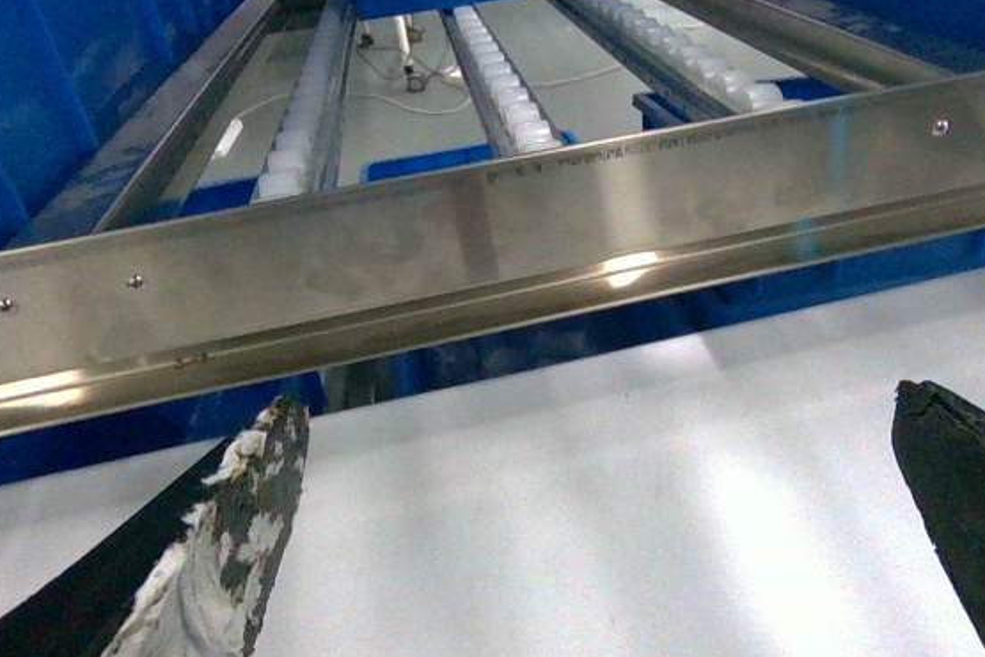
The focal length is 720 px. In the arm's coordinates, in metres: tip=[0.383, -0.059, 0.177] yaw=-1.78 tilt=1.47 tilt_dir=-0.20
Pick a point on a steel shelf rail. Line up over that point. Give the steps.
Steel shelf rail: pixel (527, 228)
Where the gripper would land: below the image
Offset right in the image ≈ -0.024 m
Offset up in the image ≈ 0.222 m
Image right, in the arm's axes = (cos(yaw), sin(yaw)) = (cos(-1.78), sin(-1.78)) = (-0.208, -0.978)
Image up, in the arm's axes = (-sin(yaw), cos(yaw)) = (0.978, -0.208)
Move = offset right * image right + offset up * image up = -0.024 * (-0.208, -0.978) + 0.222 * (0.978, -0.208) = (0.222, -0.023) m
New position = tip + move = (0.383, -0.059) + (0.222, -0.023) = (0.605, -0.082) m
Distance to move = sqrt(0.222^2 + (-0.023)^2) = 0.223 m
Lined up already (within 0.02 m)? 0.223 >= 0.02, so no
